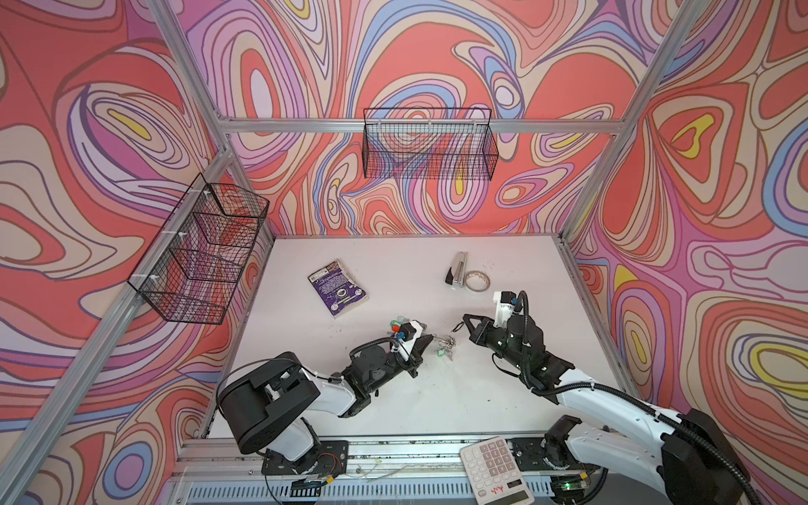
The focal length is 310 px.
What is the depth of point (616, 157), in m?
0.996
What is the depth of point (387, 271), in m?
1.116
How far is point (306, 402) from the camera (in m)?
0.469
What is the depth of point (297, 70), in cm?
83.7
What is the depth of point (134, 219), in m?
0.641
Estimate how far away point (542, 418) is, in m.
0.816
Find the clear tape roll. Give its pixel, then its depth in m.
(477, 282), 1.092 m
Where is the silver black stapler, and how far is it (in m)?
(455, 276), 1.083 m
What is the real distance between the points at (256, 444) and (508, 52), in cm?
102.5
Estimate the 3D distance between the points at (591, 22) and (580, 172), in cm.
44.7
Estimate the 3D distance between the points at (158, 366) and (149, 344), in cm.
6.0
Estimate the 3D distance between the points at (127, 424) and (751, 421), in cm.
122.6
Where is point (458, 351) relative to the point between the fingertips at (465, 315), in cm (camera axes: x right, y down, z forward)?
-0.1, 12.4, 10.2
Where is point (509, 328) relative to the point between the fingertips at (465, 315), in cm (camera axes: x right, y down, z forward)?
5.4, -0.4, -19.2
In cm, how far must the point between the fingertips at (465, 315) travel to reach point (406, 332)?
21.7
